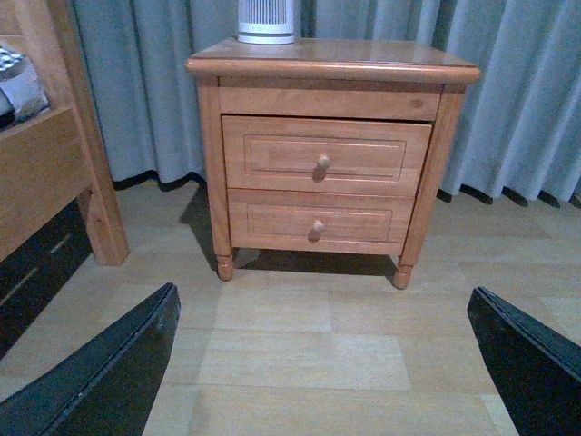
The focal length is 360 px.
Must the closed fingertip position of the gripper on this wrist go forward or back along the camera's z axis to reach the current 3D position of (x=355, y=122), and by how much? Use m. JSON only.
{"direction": "forward", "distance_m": 0.492}

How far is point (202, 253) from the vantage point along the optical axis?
94.1 cm

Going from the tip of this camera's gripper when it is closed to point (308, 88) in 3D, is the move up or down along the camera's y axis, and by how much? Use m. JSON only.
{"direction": "up", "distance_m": 0.229}

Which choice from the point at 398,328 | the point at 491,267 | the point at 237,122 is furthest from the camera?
the point at 491,267

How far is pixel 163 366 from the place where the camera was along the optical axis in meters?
0.092

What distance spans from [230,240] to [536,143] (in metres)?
0.964

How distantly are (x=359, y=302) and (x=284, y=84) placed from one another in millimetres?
493

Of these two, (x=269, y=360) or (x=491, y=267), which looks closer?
(x=269, y=360)

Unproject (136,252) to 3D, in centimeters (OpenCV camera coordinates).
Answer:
(-39.9, 7.5, 93.9)

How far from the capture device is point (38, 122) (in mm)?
605

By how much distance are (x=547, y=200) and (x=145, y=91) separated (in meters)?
1.386

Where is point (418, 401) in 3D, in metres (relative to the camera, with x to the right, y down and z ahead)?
(0.216, 0.300, 0.607)

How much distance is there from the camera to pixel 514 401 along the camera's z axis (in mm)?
83

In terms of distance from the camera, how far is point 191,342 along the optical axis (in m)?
0.699

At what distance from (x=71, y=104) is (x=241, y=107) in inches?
12.86

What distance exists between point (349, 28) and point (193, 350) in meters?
0.837

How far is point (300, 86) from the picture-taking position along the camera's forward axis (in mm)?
558

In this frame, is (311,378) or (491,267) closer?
(311,378)

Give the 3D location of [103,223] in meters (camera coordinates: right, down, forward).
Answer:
(-0.418, 0.002, 0.805)

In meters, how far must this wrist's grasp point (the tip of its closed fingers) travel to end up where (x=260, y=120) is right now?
0.534

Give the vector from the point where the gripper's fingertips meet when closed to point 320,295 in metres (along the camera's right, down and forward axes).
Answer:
(0.061, 0.143, 0.721)

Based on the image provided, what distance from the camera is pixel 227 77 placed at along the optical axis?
1.826 ft

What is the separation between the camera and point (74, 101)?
651 millimetres

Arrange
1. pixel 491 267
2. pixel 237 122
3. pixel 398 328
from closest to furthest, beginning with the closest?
1. pixel 237 122
2. pixel 398 328
3. pixel 491 267

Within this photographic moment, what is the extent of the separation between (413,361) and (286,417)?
0.855 feet

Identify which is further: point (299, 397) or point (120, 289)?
point (120, 289)

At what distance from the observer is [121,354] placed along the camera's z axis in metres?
0.072
